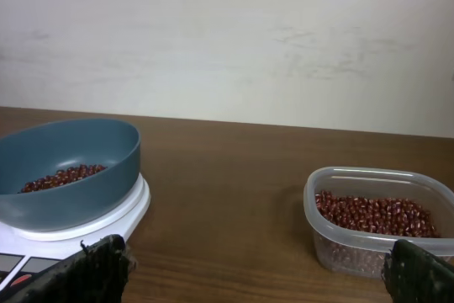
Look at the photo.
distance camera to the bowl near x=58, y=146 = 36 cm
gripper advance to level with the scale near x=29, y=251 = 13 cm
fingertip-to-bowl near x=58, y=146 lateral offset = 27 cm to the left
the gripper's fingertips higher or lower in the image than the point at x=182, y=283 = higher
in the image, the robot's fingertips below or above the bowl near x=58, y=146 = below
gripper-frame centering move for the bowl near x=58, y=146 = 27 cm to the left; 7 cm down
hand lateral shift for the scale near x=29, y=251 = 24 cm to the left
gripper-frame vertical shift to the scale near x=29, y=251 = 14 cm down
